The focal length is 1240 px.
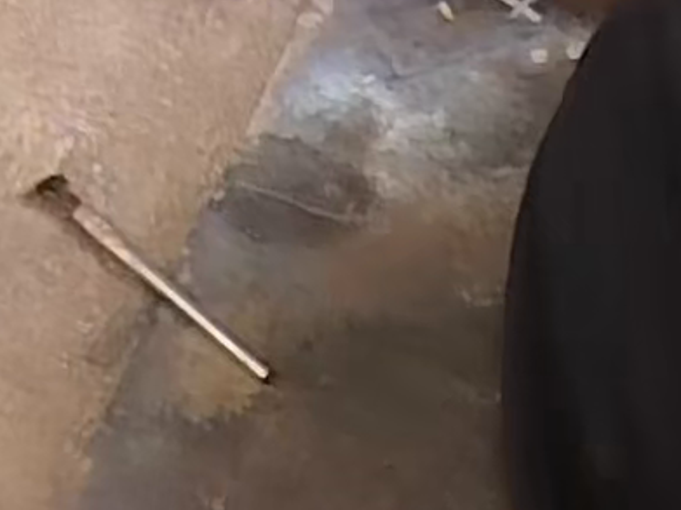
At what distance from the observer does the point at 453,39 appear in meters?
0.694

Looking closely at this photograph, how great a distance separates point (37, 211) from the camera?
656 mm

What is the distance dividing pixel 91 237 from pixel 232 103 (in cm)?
11.0

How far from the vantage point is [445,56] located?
2.254 ft

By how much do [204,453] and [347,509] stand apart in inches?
2.87

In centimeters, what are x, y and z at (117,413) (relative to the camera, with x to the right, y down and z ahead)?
(-10.5, 7.5, 59.8)

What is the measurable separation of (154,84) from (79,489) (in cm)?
24.2

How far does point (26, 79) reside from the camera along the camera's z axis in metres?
0.712

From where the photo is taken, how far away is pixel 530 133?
65.6cm

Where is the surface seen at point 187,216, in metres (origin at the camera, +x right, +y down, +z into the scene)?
(-0.079, -0.020, 0.655)

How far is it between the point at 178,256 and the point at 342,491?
155 millimetres

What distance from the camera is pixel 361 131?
0.668 m

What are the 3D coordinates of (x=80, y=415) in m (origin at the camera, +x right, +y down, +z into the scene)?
(-0.122, 0.075, 0.598)

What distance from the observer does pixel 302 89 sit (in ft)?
2.253

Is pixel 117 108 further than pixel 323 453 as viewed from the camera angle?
Yes

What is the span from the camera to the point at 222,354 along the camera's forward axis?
0.605 m

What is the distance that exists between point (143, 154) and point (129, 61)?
0.218ft

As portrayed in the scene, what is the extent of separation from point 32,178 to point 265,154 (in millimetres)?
125

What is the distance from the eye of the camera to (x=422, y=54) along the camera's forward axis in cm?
69.0
